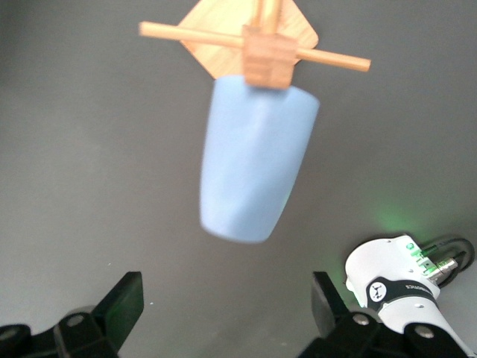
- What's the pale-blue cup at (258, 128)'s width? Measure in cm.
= 6.5
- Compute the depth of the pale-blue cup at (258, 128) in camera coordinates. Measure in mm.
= 172
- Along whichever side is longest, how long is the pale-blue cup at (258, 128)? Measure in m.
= 0.100
